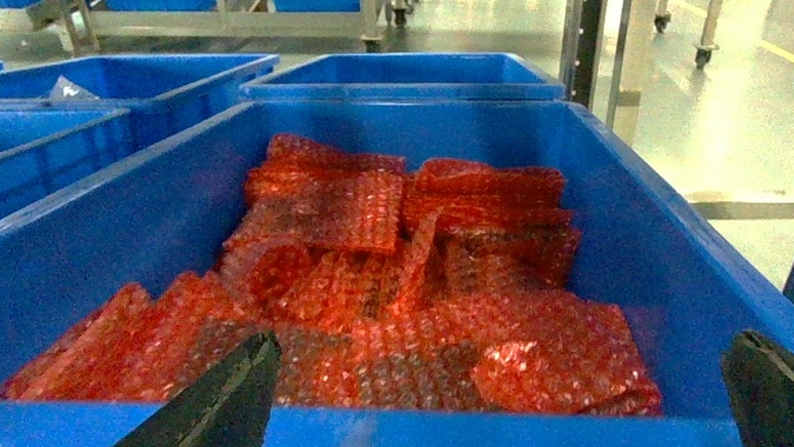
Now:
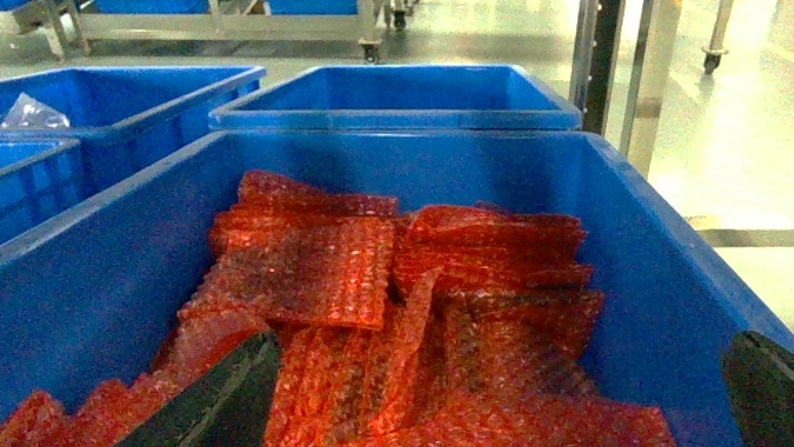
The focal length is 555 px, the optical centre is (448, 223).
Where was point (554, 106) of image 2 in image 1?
[542, 81]
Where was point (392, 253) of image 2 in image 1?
[401, 198]
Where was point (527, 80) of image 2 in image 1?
[520, 64]
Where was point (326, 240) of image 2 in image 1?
[345, 188]
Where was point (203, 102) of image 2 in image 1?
[223, 84]
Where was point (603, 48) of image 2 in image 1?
[588, 35]
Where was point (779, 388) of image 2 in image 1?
on the gripper
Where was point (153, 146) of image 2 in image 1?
[186, 118]
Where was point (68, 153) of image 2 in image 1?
[119, 120]
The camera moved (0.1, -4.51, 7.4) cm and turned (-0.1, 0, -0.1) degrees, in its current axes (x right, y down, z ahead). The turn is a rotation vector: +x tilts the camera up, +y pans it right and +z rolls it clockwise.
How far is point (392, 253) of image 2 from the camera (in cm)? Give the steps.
Match in image 1: (401, 198)
Lens distortion: small
With the camera's turn undone = (401, 198) rotated by (0.1, 0, 0.1) degrees = (401, 197)
Shift in y = 197 − 253 = -56 px
Pixels from centre = 197 − 223 = -26 px
Depth = (focal length × move down − pixels from centre × move ahead) ÷ shift = (555 × (-4.51) − (-26) × 7.4) ÷ (-56) = (-2503.05 − (-192.4)) ÷ (-56) = -2310.65 ÷ (-56) = 41.3 cm
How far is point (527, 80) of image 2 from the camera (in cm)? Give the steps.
Match in image 1: (520, 64)
Lens distortion: small
With the camera's turn undone = (520, 64) rotated by (0.1, 0, 0.1) degrees = (520, 63)
Shift in y = 63 − 80 = -17 px
Pixels from centre = 63 − 223 = -160 px
Depth = (focal length × move down − pixels from centre × move ahead) ÷ shift = (555 × (-4.51) − (-160) × 7.4) ÷ (-17) = (-2503.05 − (-1184)) ÷ (-17) = -1319.05 ÷ (-17) = 77.6 cm
